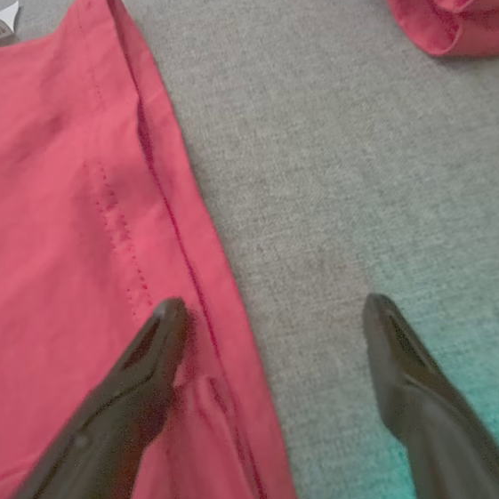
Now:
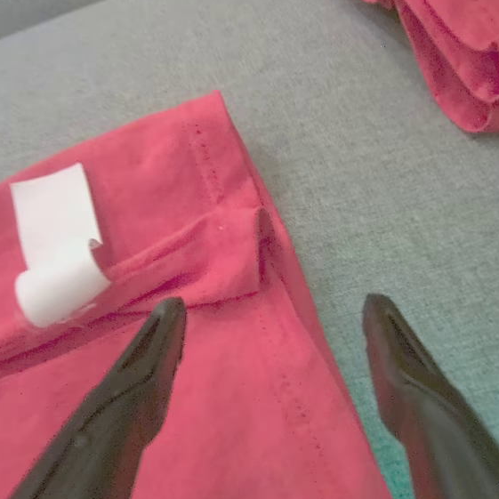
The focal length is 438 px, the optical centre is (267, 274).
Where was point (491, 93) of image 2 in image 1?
[459, 2]
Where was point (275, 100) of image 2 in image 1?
[217, 30]
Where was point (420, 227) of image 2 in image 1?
[372, 160]
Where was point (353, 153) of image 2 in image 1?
[300, 81]
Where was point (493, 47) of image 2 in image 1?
out of view
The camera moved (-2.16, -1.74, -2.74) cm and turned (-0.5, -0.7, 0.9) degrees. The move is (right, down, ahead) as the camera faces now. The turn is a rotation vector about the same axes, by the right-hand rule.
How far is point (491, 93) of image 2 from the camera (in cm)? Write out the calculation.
Match in image 1: (459, 2)
Lens distortion: small
Without the rotation = (459, 2) rotated by (0.5, 0.7, -0.9) degrees = (462, -8)
Disparity in y = -8 − 93 = -101 px
Pixels from centre = -8 − 274 = -282 px
Depth = (focal length × move down − pixels from centre × move ahead) / disparity = (438 × (-1.74) − (-282) × (-2.74)) / (-101) = (-762.12 − 772.68) / (-101) = -1534.8 / (-101) = 15.2 cm
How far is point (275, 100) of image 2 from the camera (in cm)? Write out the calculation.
Match in image 1: (217, 30)
Lens distortion: small
Without the rotation = (217, 30) rotated by (0.5, 0.7, -0.9) degrees = (218, 26)
Disparity in y = 26 − 100 = -74 px
Pixels from centre = 26 − 274 = -248 px
Depth = (focal length × move down − pixels from centre × move ahead) / disparity = (438 × (-1.74) − (-248) × (-2.74)) / (-74) = (-762.12 − 679.52) / (-74) = -1441.64 / (-74) = 19.5 cm
